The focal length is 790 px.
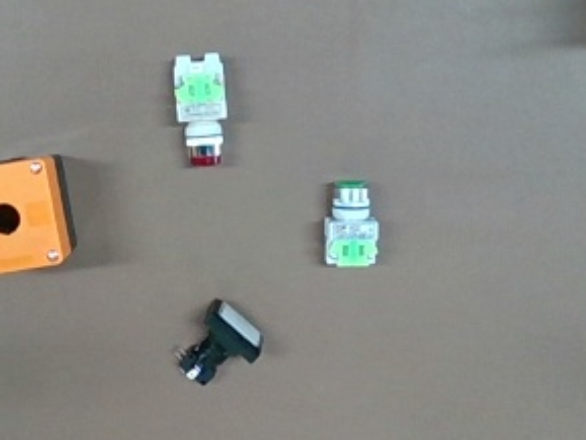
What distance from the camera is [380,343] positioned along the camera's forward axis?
0.64m

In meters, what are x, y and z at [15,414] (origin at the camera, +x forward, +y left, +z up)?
(0.621, 0.227, -0.160)

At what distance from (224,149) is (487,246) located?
0.724 feet

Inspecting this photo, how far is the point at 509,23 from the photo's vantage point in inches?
24.24

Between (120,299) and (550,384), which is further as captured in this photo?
(550,384)

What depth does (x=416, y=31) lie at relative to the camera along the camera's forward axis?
0.61 m

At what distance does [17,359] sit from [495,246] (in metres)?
0.39

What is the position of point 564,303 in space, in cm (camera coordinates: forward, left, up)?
(65.2, -21.3, -6.6)

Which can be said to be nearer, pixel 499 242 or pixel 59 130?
pixel 59 130

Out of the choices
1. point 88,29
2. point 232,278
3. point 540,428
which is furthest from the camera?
point 540,428

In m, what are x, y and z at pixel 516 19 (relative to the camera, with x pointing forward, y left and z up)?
(0.616, -0.167, 0.152)

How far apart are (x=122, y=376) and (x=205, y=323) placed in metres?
0.08

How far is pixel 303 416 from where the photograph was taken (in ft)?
2.12

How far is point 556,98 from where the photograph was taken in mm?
628

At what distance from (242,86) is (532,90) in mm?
222

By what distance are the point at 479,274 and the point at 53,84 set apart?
36.5 centimetres

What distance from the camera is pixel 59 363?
61.9 cm

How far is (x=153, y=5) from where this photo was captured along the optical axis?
1.923 feet

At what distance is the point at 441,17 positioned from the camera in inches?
24.01

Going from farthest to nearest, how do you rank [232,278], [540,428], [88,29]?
[540,428]
[232,278]
[88,29]

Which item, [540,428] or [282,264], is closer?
[282,264]

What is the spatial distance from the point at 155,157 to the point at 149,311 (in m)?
0.12

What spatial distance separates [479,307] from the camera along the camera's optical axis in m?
0.65
